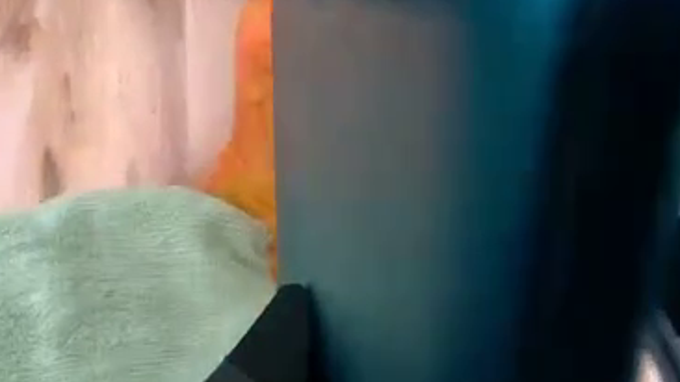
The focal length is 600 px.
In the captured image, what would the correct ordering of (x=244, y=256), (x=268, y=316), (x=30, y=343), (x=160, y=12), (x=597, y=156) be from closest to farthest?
1. (x=597, y=156)
2. (x=268, y=316)
3. (x=30, y=343)
4. (x=244, y=256)
5. (x=160, y=12)

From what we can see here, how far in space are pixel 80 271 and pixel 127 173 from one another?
0.075 m

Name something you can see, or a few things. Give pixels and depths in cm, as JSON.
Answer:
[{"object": "tablet", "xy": [482, 191], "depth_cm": 4.8}, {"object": "cloth", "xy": [36, 329], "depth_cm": 23.8}]

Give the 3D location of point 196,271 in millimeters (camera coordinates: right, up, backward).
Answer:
(-67, -37, -273)

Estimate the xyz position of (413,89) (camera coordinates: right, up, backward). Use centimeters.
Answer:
(0.7, 1.0, -6.1)

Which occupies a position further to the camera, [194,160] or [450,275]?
[194,160]

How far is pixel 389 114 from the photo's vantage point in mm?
68

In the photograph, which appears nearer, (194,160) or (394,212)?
(394,212)

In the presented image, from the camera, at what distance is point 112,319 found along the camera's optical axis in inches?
9.91

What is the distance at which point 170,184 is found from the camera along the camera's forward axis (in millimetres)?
320

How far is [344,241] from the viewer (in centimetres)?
8.6

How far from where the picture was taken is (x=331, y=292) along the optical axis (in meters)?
0.092

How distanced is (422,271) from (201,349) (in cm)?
21.5

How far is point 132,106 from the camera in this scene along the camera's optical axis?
0.349 m

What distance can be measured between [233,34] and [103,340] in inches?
9.34

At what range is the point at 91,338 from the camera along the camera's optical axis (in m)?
0.244

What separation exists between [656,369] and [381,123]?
0.310 metres

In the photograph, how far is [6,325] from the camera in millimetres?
236
